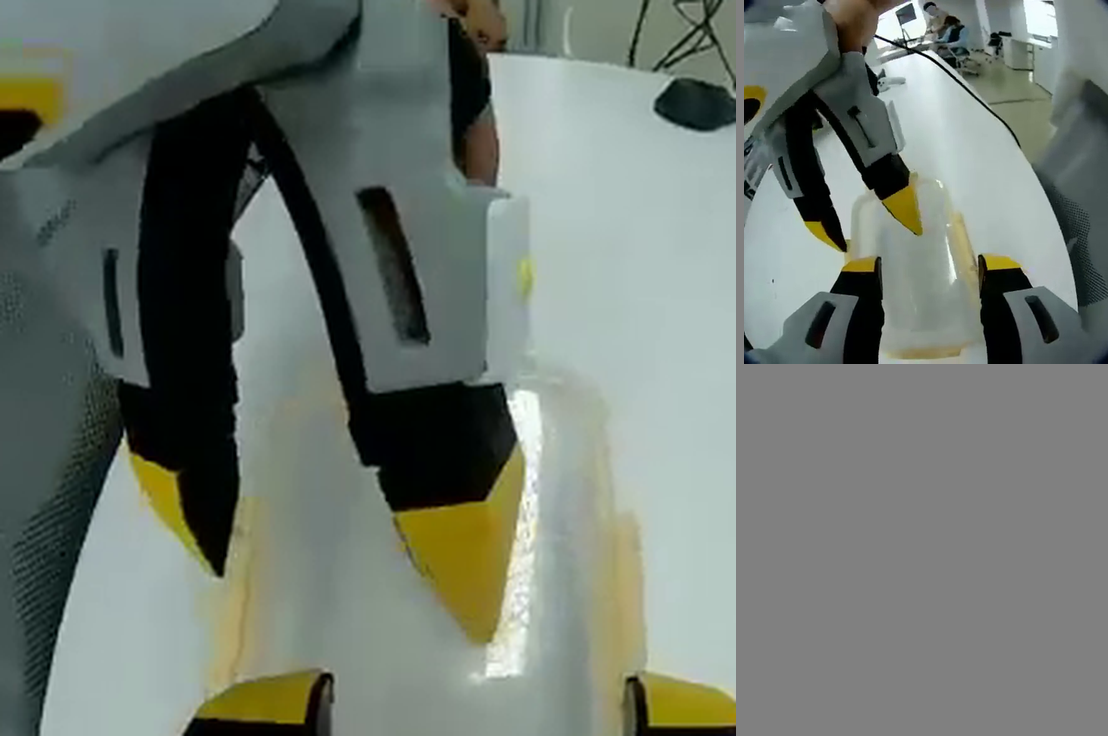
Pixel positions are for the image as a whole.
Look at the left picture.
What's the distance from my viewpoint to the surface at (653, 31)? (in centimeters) Approx. 203.2cm
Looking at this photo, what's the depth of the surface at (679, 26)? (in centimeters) Approx. 198.9cm
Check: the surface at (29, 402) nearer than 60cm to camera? Yes
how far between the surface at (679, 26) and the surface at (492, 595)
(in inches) Approx. 119.9in
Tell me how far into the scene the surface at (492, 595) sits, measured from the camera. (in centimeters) Approx. 10.7cm
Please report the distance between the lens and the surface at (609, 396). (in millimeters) Approx. 237mm
